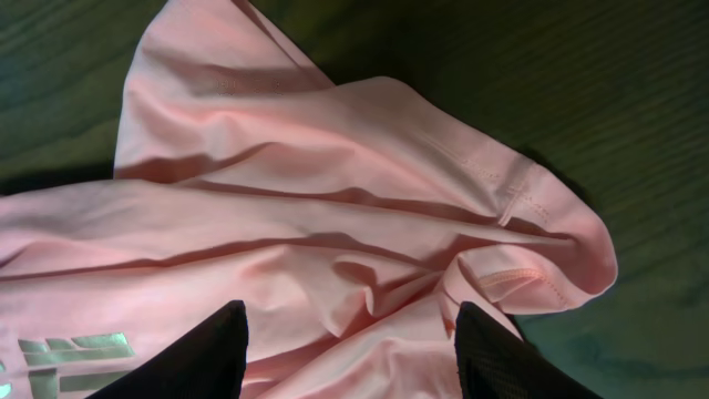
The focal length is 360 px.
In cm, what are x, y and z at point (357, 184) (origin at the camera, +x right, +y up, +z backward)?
(0.3, 0.7, -18.2)

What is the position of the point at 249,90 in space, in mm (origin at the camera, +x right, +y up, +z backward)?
(-50, 53, -176)

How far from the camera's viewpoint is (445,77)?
17.1 centimetres

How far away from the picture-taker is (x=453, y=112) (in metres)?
0.173

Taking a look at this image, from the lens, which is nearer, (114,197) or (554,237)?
(554,237)

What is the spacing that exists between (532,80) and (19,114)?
27.9cm

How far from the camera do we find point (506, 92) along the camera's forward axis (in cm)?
16.8

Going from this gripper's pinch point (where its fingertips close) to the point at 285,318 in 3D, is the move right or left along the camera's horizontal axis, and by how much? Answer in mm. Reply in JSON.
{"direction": "left", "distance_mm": 38}

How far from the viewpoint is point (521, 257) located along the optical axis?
17.4 centimetres

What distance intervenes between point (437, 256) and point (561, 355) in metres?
0.085

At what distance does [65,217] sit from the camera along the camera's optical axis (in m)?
0.204

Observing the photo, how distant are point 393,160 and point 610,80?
104 mm

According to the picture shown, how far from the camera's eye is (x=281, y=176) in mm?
185

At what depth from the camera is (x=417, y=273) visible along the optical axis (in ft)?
0.616

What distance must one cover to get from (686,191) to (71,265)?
327mm

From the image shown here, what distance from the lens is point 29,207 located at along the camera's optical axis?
205 mm

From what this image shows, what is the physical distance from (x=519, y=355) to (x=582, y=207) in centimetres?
13.0

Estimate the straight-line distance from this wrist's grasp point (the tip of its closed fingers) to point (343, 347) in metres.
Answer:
0.114

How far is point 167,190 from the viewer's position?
7.51 inches

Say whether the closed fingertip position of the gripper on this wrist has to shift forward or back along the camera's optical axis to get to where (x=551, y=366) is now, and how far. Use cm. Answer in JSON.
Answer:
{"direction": "back", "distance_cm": 3.2}

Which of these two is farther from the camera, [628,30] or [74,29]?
[74,29]

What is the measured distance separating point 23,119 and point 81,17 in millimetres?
70

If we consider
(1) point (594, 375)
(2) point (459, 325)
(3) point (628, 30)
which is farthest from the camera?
(1) point (594, 375)

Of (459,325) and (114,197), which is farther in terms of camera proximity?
(114,197)

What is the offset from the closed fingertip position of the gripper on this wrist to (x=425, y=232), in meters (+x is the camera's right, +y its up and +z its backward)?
(0.038, 0.018, -0.087)

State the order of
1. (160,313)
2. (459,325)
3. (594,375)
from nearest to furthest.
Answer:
1. (459,325)
2. (594,375)
3. (160,313)

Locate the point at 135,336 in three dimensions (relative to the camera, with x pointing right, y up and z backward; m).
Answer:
(-0.134, -0.086, -0.221)
